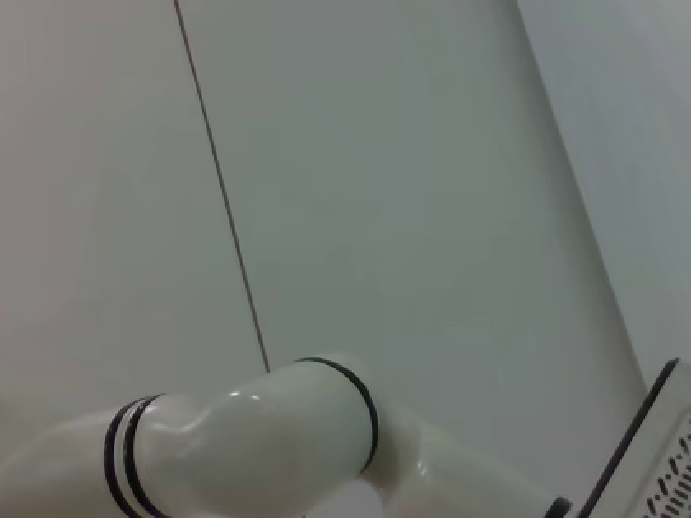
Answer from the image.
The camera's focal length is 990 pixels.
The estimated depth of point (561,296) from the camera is 105.9 centimetres.
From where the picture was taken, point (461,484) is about 46.4 centimetres away.
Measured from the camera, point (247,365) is 98.4 centimetres away.
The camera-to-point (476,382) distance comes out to 102.0 centimetres.
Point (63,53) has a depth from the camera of 103.7 centimetres.
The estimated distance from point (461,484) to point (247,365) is 54.2 centimetres.
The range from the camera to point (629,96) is 97.3 centimetres.
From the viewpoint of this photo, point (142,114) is 103.5 centimetres away.
